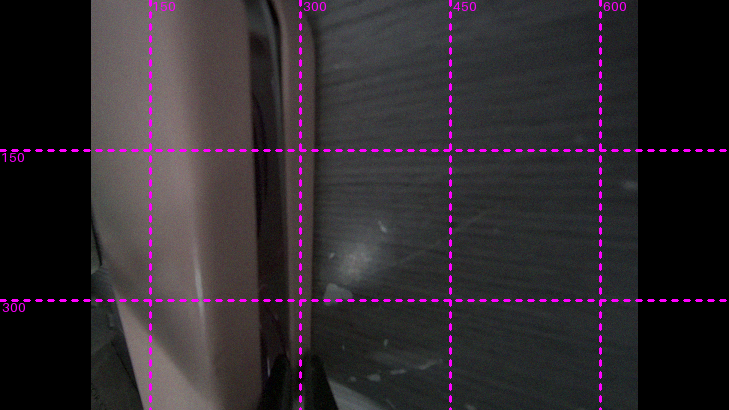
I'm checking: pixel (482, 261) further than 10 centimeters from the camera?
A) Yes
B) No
B) No

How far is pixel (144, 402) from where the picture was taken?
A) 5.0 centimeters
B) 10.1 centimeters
B) 10.1 centimeters

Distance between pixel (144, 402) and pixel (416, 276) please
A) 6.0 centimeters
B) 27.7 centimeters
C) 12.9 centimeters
C) 12.9 centimeters

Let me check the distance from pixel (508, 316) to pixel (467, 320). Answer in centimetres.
0.9 centimeters

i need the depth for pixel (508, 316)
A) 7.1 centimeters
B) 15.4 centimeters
A) 7.1 centimeters

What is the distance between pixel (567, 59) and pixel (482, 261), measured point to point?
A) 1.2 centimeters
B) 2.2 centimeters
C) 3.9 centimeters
C) 3.9 centimeters

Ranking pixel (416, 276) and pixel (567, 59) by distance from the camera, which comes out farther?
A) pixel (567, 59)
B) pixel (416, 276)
B) pixel (416, 276)

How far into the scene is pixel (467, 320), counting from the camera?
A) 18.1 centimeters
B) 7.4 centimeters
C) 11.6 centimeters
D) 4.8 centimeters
B) 7.4 centimeters

